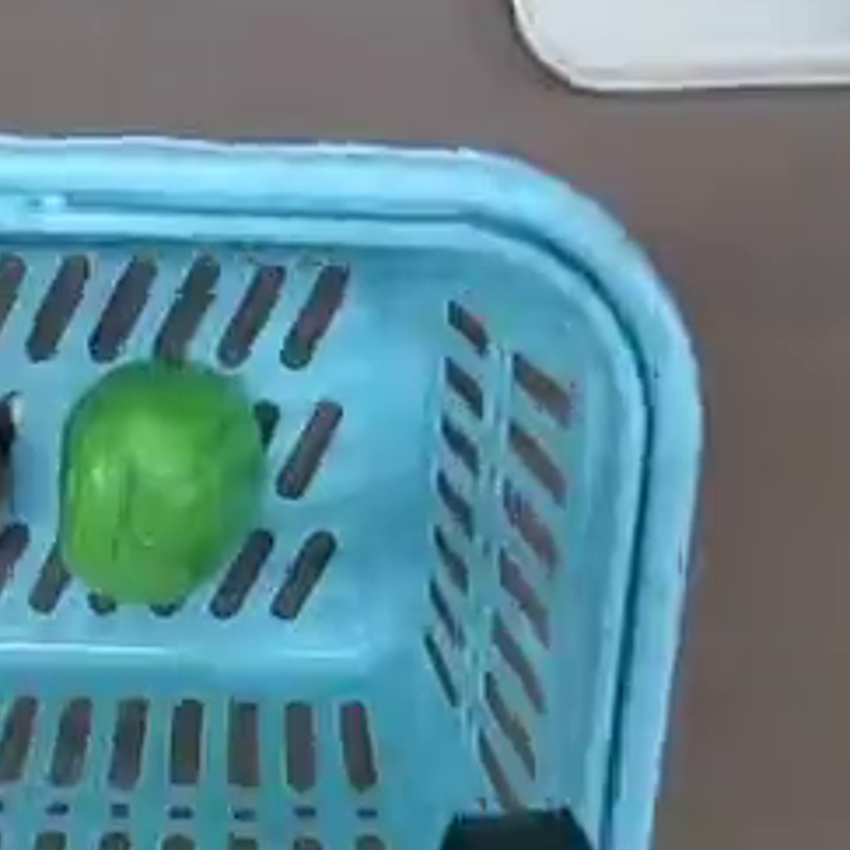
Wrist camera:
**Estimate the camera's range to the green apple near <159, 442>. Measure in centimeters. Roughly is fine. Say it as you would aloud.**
Forty-one centimetres.

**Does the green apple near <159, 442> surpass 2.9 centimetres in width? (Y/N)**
Y.

